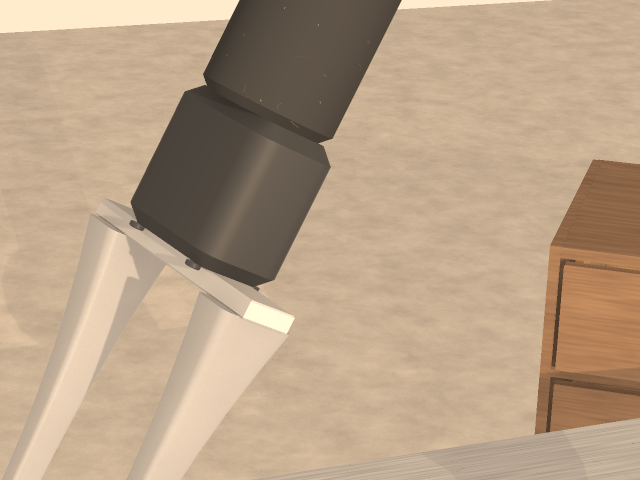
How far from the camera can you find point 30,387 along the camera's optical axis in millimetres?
2909

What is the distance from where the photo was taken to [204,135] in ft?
1.914

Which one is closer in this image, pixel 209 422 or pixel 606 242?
pixel 209 422

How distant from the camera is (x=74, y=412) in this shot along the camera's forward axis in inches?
24.52

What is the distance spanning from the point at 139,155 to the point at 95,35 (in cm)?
104.2

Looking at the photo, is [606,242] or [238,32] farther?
[606,242]

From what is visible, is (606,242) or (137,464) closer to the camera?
(137,464)

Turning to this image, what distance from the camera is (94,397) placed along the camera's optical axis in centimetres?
288.4

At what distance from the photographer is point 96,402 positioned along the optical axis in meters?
2.868

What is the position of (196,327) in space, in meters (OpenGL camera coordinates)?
(-0.036, -0.025, -0.565)

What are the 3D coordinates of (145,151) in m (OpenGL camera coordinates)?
(-0.361, 0.183, -4.058)

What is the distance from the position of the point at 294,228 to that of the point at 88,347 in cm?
8.3

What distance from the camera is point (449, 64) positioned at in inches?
190.88

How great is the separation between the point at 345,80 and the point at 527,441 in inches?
32.92

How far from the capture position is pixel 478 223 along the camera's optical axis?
370.2 centimetres

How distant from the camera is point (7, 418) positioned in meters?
2.804

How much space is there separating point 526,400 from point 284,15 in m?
2.405

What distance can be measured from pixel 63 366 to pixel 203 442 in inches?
2.54

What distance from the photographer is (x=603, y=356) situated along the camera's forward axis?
5.883 feet

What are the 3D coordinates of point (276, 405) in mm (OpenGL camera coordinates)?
(-64, -243, -2882)

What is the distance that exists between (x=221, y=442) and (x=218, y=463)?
0.220ft
